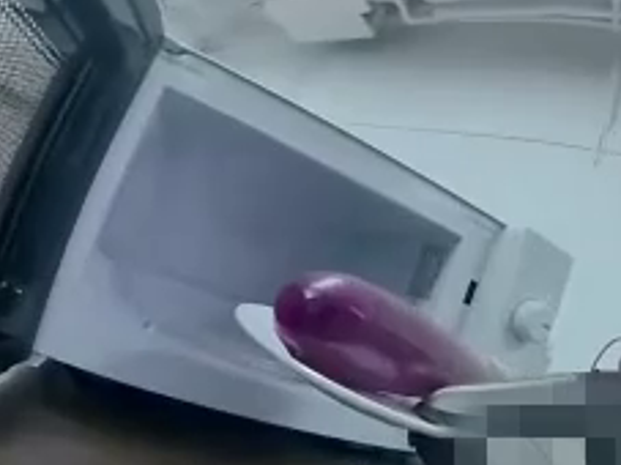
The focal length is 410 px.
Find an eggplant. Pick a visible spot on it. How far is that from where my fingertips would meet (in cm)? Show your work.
Where the fingertips would meet: at (403, 453), depth ≈ 11.0 cm
Eggplant: at (357, 332), depth ≈ 17.8 cm
Ahead = object depth - fingertip depth = 17.8 - 11.0 = 6.8 cm
Right of the fingertips ≈ -1.6 cm
Down from the fingertips ≈ -2.3 cm
Distance = √(ahead² + right² + down²) = √(6.8² + (-1.6)² + (-2.3)²) = 7.4 cm
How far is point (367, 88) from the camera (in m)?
3.054
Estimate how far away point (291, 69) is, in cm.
358.4
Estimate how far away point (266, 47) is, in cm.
391.1
